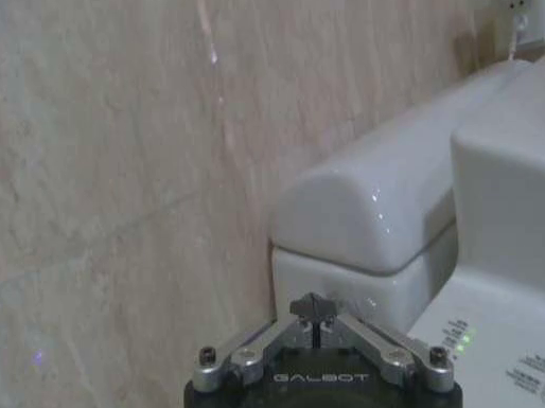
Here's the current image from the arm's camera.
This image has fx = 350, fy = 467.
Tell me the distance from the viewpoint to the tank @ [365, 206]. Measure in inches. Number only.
10.5
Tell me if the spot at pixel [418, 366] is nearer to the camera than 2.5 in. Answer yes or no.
no
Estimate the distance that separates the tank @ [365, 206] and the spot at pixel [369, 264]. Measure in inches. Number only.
1.4
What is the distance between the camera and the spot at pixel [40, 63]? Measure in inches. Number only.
10.6
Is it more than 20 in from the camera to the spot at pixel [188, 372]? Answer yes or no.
no
